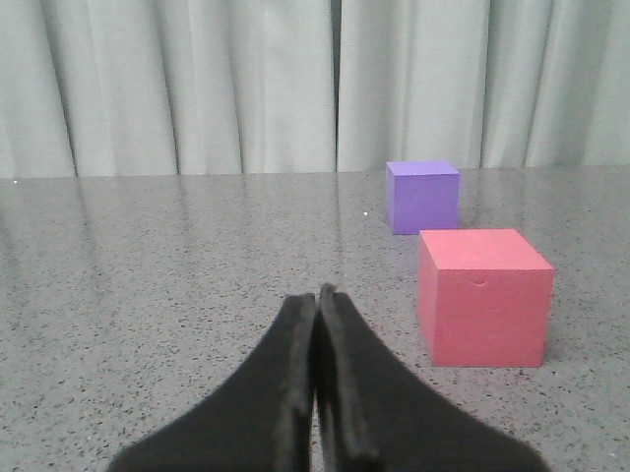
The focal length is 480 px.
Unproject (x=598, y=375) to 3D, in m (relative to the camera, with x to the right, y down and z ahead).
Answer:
(0.153, 0.086, 0.265)

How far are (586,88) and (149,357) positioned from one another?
0.65 m

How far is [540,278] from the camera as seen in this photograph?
0.836 feet

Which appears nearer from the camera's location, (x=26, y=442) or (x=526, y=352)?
(x=26, y=442)

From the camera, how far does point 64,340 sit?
31.6 cm

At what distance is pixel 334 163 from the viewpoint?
0.70 metres

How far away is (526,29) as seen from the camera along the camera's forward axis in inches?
24.49

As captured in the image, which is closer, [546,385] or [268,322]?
[546,385]

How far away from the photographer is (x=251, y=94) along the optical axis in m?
0.67

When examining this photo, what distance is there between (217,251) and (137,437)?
0.742ft

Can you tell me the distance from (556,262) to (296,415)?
39.3 centimetres

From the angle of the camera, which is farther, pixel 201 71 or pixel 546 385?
pixel 201 71

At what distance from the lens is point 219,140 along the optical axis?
2.251ft

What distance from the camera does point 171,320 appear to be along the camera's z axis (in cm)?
33.6

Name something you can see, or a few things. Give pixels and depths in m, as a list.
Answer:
- pink cube (482, 296): 0.260 m
- purple cube (423, 195): 0.452 m

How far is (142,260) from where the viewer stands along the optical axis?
1.424 ft

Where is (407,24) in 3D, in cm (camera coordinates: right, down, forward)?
(11.9, -24.9, 63.3)

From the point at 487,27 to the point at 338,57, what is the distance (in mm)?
194
